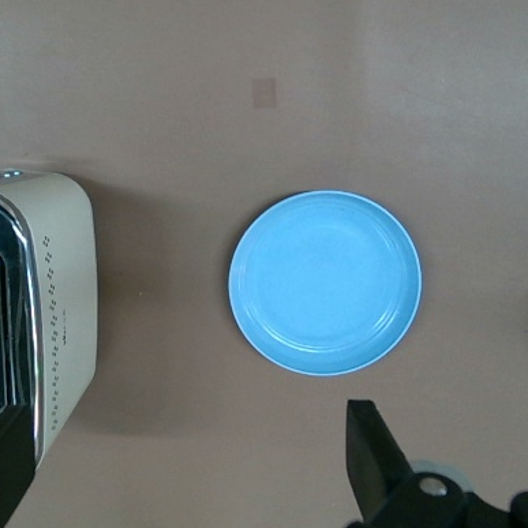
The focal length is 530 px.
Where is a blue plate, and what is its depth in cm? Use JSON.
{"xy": [324, 276], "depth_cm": 56.4}
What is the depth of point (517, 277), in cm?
56.4
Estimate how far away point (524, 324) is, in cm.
57.2
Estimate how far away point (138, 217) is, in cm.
56.4
